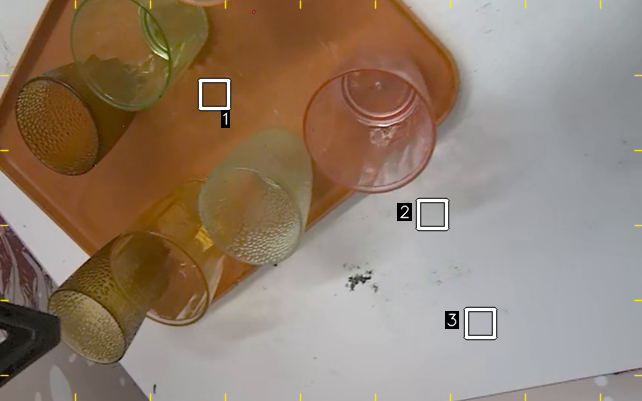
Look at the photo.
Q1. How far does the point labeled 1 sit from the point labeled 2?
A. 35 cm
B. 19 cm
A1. B.

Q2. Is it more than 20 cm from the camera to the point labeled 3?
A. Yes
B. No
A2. A.

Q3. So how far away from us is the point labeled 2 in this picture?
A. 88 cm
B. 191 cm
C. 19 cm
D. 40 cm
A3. D.

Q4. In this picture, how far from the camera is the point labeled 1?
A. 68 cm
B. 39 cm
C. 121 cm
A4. B.

